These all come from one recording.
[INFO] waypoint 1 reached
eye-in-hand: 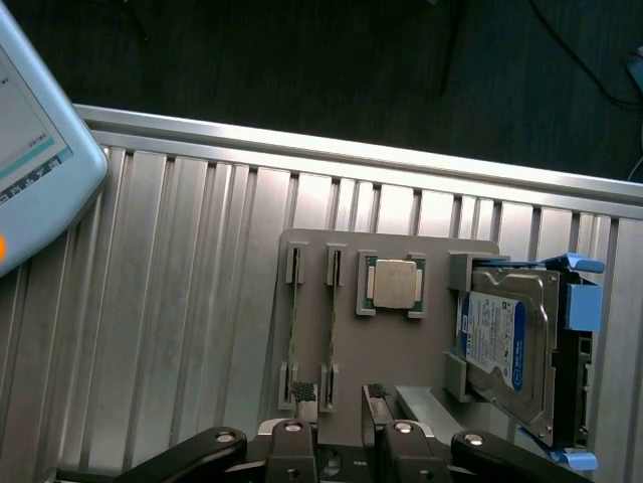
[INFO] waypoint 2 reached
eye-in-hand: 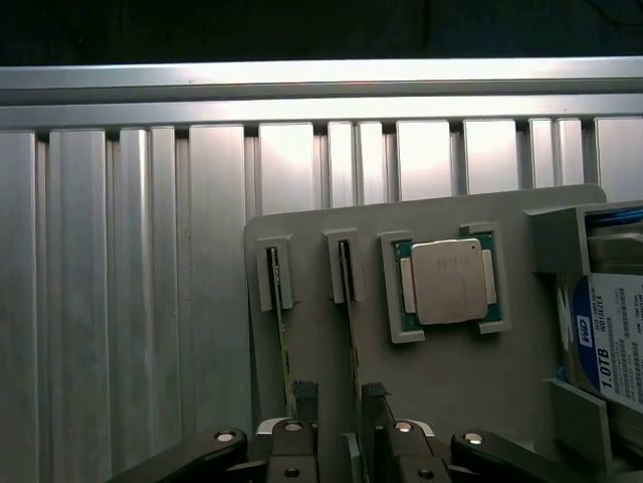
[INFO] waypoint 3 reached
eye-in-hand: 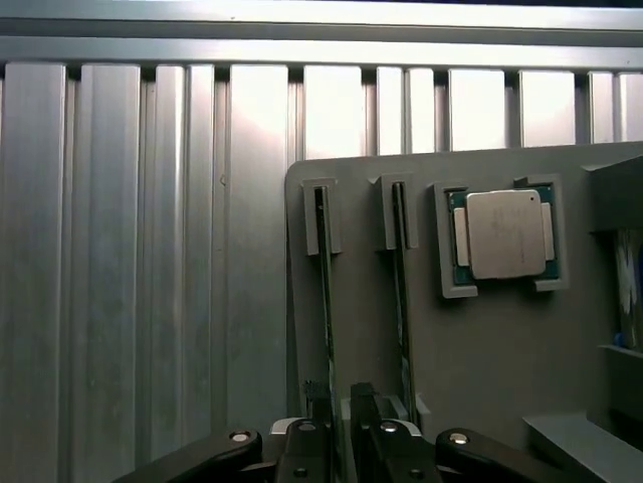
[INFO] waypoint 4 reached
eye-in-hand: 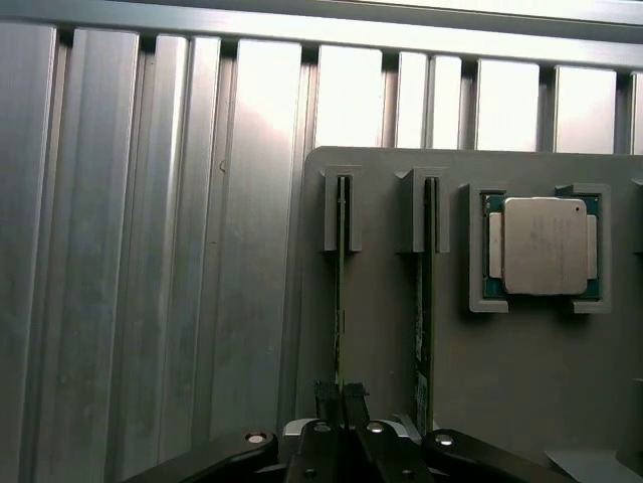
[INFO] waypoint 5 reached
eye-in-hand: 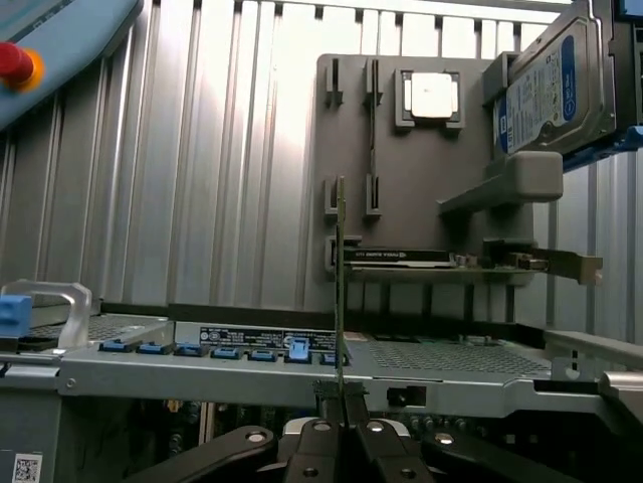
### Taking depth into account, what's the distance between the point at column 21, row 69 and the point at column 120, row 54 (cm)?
approximately 8.6 cm

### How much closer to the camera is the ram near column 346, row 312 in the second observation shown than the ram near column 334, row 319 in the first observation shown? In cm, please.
15.9 cm

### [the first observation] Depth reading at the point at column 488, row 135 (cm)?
approximately 128.6 cm

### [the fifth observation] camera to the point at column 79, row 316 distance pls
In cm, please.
approximately 22.8 cm

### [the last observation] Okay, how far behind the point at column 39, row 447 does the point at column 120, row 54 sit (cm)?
approximately 18.0 cm

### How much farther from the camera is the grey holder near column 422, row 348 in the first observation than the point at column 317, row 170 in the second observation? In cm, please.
13.8 cm

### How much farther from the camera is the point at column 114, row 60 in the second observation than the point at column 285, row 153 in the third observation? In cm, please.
87.5 cm

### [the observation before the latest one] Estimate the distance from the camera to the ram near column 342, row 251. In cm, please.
approximately 15.8 cm

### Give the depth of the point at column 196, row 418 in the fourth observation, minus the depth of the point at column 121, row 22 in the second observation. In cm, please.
-91.6 cm

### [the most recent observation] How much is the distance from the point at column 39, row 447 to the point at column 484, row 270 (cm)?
approximately 29.1 cm

